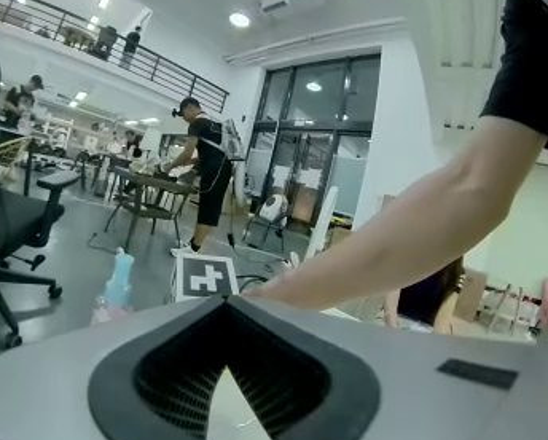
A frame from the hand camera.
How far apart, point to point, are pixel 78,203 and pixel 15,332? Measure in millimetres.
2669 mm
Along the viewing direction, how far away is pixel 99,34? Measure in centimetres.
363.0 cm
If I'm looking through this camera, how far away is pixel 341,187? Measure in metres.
5.296 m
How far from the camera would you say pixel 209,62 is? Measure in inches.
232.1 in
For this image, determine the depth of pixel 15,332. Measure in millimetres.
524 mm
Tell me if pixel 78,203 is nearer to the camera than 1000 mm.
no
